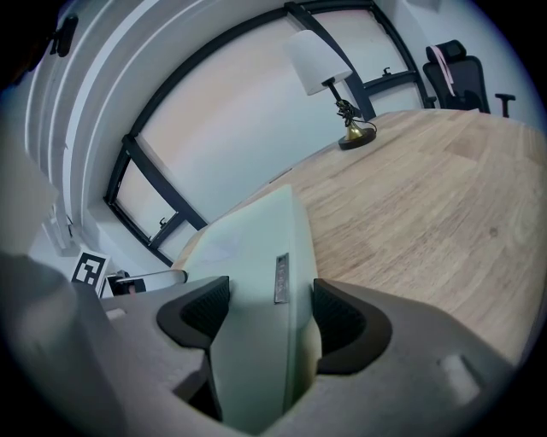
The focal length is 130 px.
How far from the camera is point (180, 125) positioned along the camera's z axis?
71.8 centimetres

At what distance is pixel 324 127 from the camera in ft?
2.530

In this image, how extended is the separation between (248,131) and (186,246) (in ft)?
2.710

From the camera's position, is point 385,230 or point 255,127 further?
point 255,127

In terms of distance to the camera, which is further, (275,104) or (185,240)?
(185,240)

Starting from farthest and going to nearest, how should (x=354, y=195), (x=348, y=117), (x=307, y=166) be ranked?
(x=307, y=166) > (x=348, y=117) > (x=354, y=195)

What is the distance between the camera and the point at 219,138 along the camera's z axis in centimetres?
79.3

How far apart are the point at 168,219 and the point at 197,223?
39.8cm

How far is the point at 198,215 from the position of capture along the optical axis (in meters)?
1.074

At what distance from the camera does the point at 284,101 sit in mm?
684

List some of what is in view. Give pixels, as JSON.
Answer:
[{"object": "folder", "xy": [261, 281]}]

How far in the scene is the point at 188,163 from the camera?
2.838 ft

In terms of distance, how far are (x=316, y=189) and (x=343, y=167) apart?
93 millimetres

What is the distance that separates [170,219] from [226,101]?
111.4 cm

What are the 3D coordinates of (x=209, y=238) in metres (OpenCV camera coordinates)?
(-0.094, 0.033, 0.183)

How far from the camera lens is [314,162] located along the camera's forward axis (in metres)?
0.434

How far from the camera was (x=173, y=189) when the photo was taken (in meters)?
0.937

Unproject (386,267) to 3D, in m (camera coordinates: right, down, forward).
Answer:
(0.111, 0.050, 0.096)
